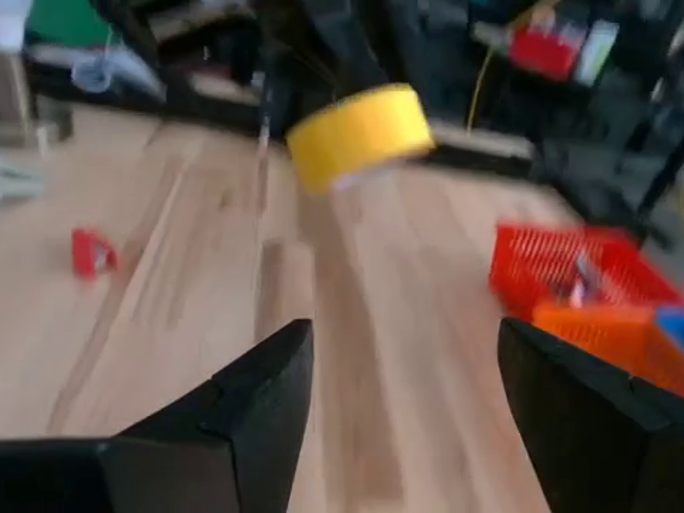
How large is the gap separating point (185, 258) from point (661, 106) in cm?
278.0

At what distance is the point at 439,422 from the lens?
11.51 inches

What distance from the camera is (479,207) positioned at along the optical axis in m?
0.569

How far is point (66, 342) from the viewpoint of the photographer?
0.284 m

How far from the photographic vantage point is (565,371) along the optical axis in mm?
75

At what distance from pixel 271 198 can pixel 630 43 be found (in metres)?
2.651

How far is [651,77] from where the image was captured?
7.496ft

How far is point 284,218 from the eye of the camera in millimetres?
447

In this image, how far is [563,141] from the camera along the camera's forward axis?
3824 mm

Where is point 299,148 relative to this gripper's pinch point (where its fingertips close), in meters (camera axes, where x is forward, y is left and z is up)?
(0.091, 0.035, 0.065)

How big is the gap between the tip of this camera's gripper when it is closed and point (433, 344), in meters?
0.253

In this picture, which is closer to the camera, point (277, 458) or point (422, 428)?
point (277, 458)

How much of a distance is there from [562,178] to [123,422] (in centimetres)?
63.7

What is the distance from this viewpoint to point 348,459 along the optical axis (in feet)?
0.849

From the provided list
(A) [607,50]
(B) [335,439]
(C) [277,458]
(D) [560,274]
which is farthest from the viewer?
(A) [607,50]

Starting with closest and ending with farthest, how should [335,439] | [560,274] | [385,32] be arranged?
[385,32] < [335,439] < [560,274]

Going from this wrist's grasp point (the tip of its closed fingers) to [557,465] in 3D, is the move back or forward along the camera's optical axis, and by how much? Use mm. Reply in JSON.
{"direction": "back", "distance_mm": 31}

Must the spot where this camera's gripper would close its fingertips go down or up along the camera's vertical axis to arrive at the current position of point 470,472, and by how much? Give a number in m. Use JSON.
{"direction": "down", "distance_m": 0.109}

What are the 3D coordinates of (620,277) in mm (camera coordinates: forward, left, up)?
(437, -275, -20)

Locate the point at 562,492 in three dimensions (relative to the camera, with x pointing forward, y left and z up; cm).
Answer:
(7.7, -3.8, -4.1)

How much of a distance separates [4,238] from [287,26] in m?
0.272

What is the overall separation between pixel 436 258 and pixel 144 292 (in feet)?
0.860

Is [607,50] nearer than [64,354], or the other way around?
[64,354]

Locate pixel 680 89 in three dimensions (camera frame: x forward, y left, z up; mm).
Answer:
(2429, -1879, 931)

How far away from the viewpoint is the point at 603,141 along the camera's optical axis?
3.961m

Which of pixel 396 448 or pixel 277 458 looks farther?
pixel 396 448

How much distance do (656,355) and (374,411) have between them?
0.219 m
